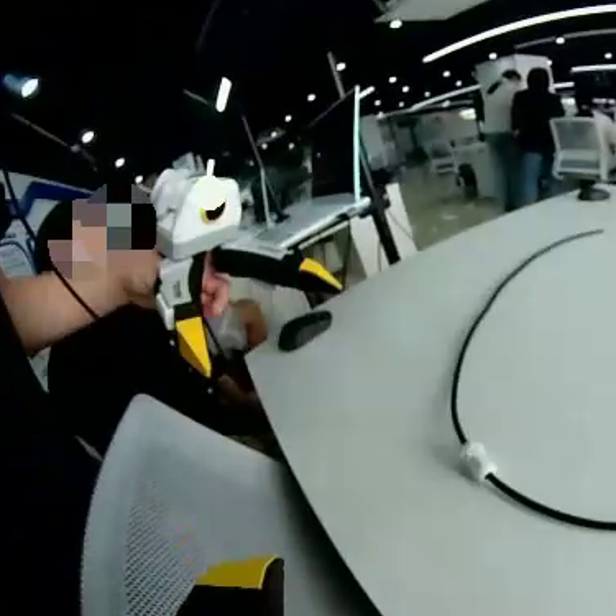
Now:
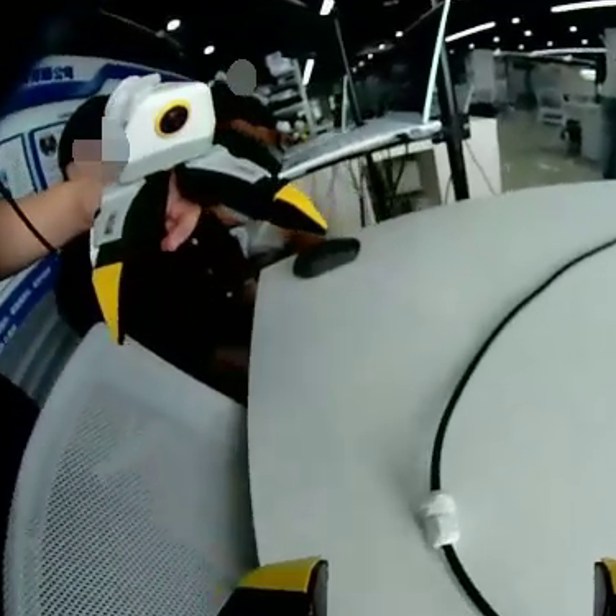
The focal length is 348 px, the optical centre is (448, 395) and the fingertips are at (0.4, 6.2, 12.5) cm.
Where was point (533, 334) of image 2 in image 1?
[496, 335]
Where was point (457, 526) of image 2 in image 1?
[490, 460]
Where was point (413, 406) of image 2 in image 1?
[421, 409]
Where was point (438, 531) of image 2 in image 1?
[480, 467]
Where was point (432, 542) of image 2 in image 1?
[477, 476]
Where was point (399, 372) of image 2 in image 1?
[401, 394]
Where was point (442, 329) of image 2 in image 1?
[423, 352]
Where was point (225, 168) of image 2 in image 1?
[254, 248]
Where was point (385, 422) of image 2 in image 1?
[404, 425]
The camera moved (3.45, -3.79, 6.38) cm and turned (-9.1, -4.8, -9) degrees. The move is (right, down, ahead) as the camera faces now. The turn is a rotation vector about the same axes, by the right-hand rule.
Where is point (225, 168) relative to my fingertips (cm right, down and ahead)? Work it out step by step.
In image 1: (254, 248)
Lens distortion: too large to triangulate
Estimated depth ≈ 16.2 cm
Right of the camera ≈ -15.1 cm
Down from the camera ≈ -15.4 cm
Offset = (right, down, depth) - fingertips = (-15.1, -15.4, 16.2) - (0.4, 6.2, 12.5) = (-15.5, -21.6, 3.7) cm
Would the fingertips close on that exact spot? no
